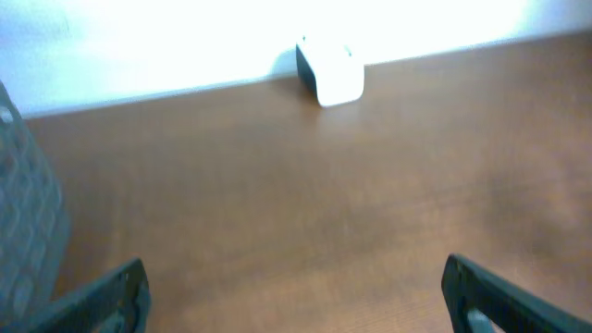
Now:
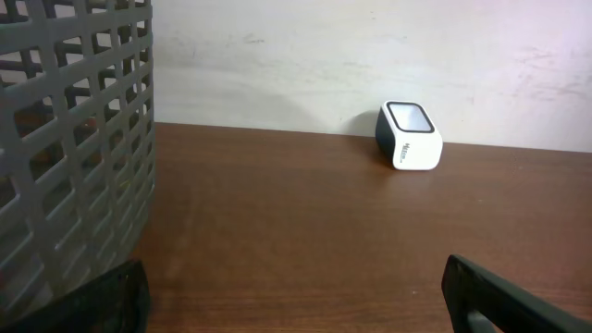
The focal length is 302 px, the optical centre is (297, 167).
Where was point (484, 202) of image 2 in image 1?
[408, 120]
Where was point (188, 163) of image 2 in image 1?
[104, 151]
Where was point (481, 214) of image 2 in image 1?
[406, 133]
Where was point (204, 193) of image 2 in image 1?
[129, 182]
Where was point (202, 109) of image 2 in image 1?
[104, 85]
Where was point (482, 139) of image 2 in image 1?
[404, 53]
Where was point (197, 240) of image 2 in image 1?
[130, 234]
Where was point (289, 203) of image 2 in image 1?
[221, 169]
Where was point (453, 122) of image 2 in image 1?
[374, 42]
